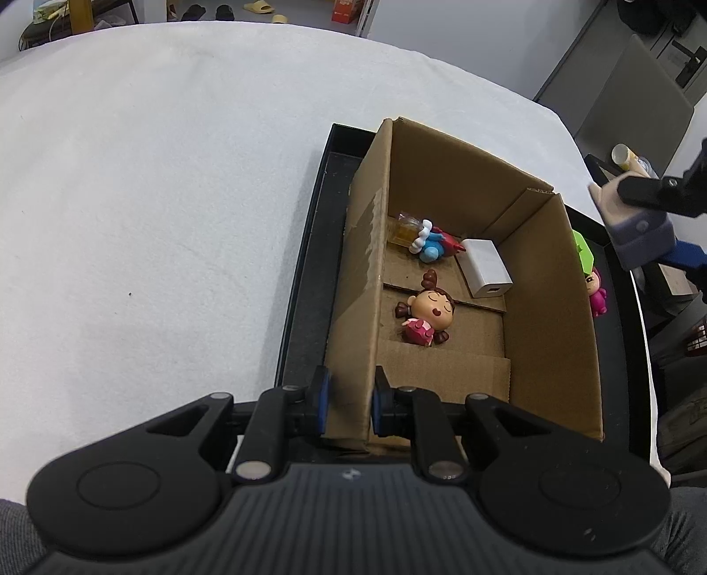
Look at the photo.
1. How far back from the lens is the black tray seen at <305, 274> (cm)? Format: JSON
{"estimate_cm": 22.8}
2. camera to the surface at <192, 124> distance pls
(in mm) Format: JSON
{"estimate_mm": 276}
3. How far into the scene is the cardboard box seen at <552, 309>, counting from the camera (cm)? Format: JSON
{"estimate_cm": 19.7}
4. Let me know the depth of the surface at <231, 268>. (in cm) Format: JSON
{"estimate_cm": 22.0}
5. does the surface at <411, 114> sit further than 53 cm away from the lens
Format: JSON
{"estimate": false}
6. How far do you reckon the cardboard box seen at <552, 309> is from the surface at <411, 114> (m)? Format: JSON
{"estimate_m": 0.295}
